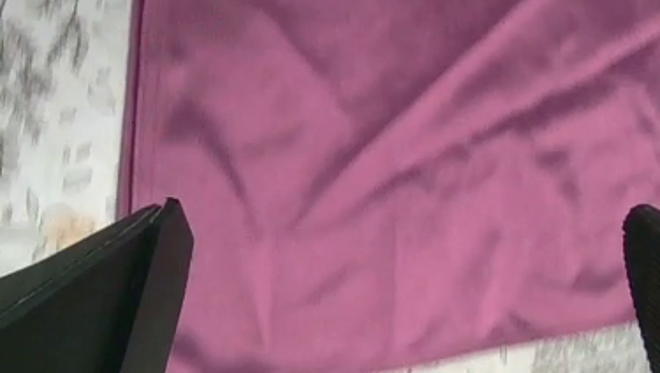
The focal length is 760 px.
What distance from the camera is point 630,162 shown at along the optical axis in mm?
357

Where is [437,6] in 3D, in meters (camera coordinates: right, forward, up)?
(0.041, 0.282, 0.069)

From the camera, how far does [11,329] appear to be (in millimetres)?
91

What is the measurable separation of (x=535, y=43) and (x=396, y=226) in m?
0.10

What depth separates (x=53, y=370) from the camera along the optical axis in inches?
3.96

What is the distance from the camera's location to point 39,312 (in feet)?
0.32

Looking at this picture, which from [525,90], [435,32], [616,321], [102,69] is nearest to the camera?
[102,69]

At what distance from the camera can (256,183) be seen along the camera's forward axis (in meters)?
0.27

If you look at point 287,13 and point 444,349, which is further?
point 444,349

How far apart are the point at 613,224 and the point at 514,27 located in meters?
0.12

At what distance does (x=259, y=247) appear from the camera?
0.928 feet

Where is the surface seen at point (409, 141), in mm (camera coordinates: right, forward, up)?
(32, 296, 18)

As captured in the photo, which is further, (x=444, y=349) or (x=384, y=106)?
(x=444, y=349)

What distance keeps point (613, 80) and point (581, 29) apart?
34mm

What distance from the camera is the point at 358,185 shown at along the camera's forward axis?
0.29 meters

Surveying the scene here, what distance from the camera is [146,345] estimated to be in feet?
0.43

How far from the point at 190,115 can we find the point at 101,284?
0.484 ft

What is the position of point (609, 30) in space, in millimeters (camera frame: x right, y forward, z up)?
(126, 324, 70)

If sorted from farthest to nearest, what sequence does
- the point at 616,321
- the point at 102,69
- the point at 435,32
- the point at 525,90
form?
the point at 616,321
the point at 525,90
the point at 435,32
the point at 102,69

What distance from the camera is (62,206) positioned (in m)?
0.25

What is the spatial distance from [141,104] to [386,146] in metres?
0.09

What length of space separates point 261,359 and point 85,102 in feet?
0.39

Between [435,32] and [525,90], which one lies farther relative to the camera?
[525,90]
